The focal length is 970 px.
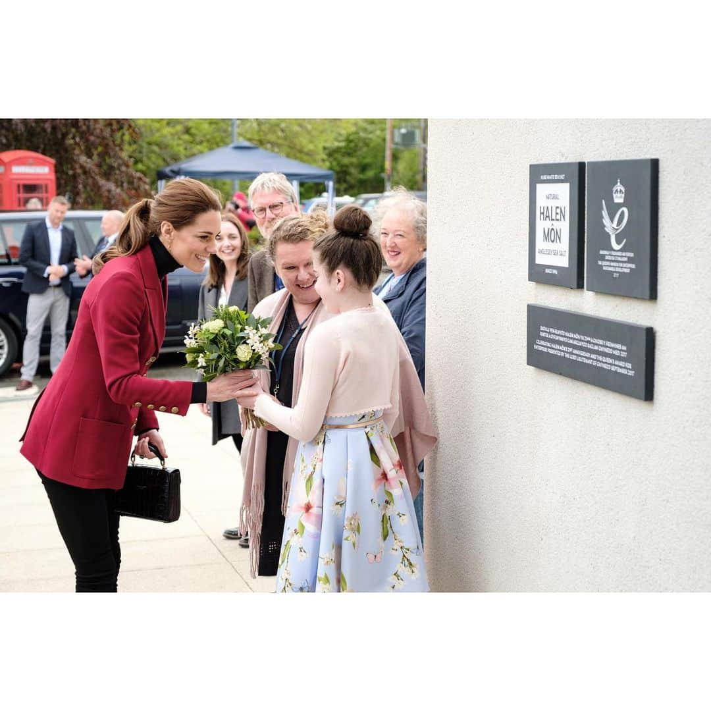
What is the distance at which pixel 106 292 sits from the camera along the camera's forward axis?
353cm

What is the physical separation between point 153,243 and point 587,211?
1645 mm

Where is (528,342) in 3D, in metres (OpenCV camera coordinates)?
(0.64, -0.05, 3.60)

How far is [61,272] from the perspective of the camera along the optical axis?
37.1 feet

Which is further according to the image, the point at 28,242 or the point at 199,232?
the point at 28,242

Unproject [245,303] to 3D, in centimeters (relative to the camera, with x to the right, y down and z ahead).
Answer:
(-67, -32, 590)

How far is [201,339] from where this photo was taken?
3855 mm

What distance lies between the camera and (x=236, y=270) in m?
6.14

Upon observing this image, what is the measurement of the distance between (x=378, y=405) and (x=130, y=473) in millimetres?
1103

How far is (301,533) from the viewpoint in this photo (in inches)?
145

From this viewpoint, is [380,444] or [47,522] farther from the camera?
[47,522]

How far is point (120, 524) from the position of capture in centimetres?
661

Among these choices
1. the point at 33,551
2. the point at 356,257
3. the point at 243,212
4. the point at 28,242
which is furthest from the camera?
the point at 243,212

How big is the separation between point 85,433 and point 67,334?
8.98m

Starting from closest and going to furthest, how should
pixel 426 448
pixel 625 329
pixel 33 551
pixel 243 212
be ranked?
1. pixel 625 329
2. pixel 426 448
3. pixel 33 551
4. pixel 243 212

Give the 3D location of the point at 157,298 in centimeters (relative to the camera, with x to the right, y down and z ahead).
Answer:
(-77, -22, 372)

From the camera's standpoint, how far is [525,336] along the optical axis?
12.0 feet

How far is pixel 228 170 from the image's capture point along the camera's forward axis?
1817cm

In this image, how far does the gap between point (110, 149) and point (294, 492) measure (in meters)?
19.8

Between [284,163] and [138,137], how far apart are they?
6382 millimetres

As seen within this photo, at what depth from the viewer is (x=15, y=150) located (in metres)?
20.8

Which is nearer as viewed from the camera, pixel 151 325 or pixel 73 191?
pixel 151 325

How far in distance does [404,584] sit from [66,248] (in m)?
8.80
